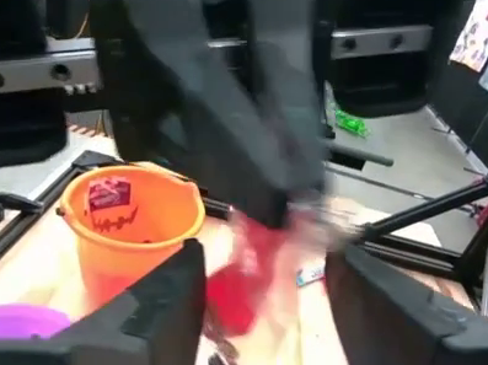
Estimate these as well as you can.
the purple bucket @ column 7, row 322 relative to the jaws, all three axes please
In m, please. Return JSON. Count right and up and forward as positive. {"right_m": -0.193, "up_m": -0.159, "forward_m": 0.169}
